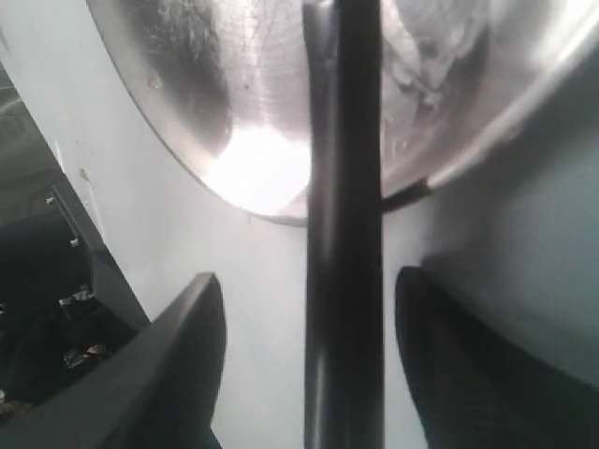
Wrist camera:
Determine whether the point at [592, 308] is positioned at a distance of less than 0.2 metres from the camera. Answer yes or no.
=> Yes.
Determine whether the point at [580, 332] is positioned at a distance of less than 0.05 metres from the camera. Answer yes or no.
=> No.
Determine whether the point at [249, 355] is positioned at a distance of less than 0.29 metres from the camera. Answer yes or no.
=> Yes.
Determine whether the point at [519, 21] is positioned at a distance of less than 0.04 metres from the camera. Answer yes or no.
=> No.
